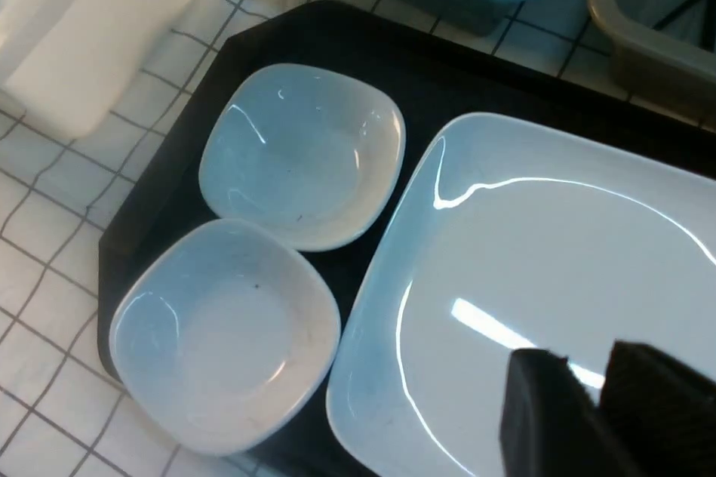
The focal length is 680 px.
* **width (the dish at <223, 338>):** 0.126 metres
* **the textured black tray distance from lens:** 0.478 metres
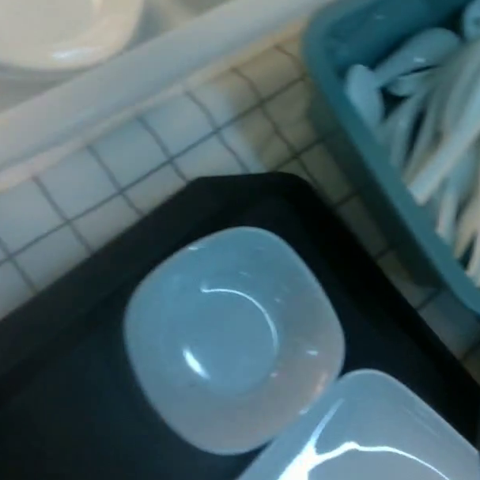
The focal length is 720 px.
* **the plate at <372, 439> distance from lens:** 0.461 metres
